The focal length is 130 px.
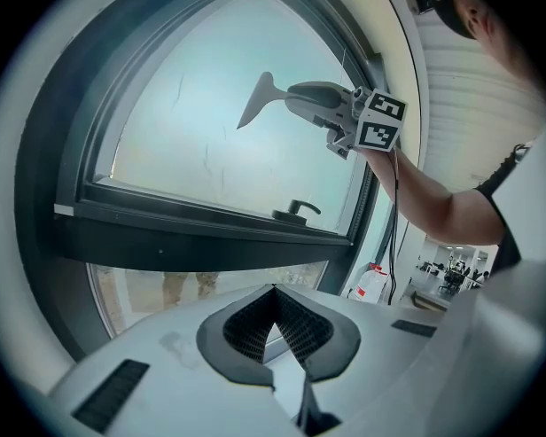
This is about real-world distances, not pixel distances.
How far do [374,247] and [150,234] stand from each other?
2.370 m

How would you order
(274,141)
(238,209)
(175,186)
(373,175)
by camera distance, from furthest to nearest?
(373,175) > (274,141) > (238,209) > (175,186)

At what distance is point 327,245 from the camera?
0.443 meters

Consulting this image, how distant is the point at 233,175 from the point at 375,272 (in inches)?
60.22

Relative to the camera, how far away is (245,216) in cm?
23.1

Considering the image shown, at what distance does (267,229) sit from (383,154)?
10.88 inches

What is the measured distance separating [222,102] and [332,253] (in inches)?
22.89

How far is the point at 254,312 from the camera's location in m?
0.079

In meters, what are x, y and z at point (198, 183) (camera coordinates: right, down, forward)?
(-0.135, -0.065, 0.221)

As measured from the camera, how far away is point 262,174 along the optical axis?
29.9 cm

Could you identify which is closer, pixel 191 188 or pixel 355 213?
pixel 191 188

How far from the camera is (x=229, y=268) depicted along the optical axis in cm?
22.8

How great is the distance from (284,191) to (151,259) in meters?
0.316

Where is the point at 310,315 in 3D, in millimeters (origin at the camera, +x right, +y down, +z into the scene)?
(22, 57, 67)

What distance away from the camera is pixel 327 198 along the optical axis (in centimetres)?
49.6

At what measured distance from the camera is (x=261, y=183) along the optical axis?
0.304 m

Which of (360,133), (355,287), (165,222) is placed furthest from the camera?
(355,287)

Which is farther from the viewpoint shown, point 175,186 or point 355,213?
point 355,213

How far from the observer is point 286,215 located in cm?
32.2

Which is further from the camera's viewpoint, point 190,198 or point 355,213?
point 355,213

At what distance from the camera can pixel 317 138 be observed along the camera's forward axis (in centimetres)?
38.0

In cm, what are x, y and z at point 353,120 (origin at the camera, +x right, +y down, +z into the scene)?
(13.0, -16.0, 17.0)

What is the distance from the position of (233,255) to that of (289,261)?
0.161 meters
